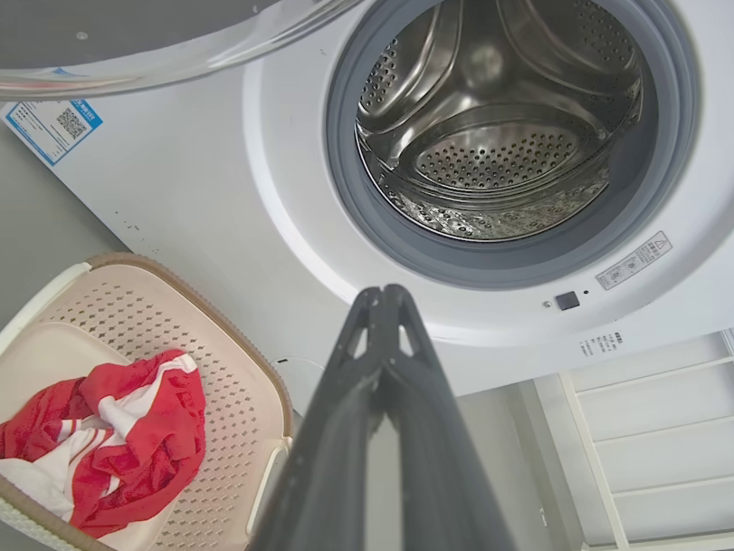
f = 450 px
Out of the surface at <186, 34> and the surface at <702, 97>, which one is the farther away?
Answer:
the surface at <702, 97>
Which one is deeper in the image, the surface at <658, 391> or the surface at <652, 70>?
Answer:
the surface at <658, 391>
I'm checking: the surface at <565, 535> further than 4200 millimeters from the camera? True or false?
Answer:
false
